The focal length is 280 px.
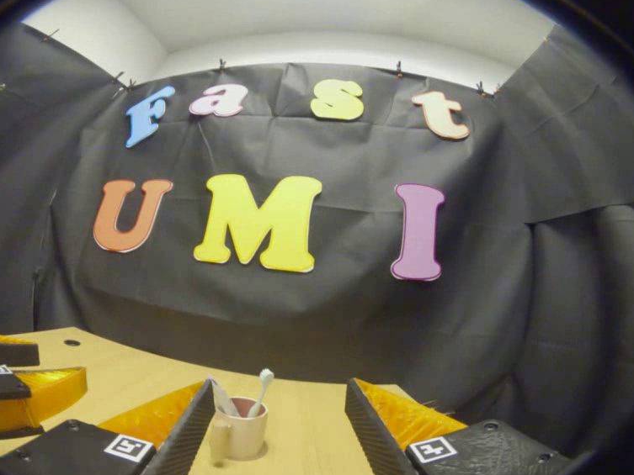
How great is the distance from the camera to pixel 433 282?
2.224 feet

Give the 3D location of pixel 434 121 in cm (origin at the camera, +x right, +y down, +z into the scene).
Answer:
(41.6, -46.5, 79.8)

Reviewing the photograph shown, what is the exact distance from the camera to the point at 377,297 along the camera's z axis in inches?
26.64

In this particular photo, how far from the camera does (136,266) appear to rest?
2.255ft

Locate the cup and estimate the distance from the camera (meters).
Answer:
[242,439], 0.260 meters

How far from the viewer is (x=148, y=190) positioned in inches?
30.66

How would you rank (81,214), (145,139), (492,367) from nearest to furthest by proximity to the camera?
(492,367)
(81,214)
(145,139)

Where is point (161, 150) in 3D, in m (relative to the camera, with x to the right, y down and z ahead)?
(-0.561, -0.385, 0.834)

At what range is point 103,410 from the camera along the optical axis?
0.867 ft

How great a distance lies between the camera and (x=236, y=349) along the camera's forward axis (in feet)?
2.150

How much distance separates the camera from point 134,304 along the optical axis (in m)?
0.653

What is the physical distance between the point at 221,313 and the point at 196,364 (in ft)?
0.680

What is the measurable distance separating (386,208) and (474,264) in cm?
31.6

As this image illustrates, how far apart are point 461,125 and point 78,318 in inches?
62.58

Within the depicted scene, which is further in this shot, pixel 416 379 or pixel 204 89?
pixel 204 89

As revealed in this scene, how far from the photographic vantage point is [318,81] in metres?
0.903

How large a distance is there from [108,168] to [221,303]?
0.792 m

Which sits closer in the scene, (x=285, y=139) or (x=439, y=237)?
(x=439, y=237)
